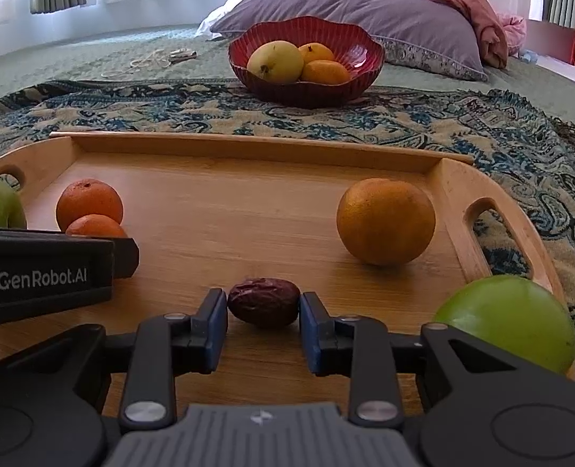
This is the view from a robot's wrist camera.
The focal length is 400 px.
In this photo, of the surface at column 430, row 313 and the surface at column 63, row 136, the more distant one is the surface at column 63, row 136.
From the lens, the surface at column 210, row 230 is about 0.24 m away.
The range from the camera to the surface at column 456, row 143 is 0.38 m.
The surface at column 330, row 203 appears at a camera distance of 0.26 m.
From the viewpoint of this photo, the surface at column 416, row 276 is 0.21 m away.
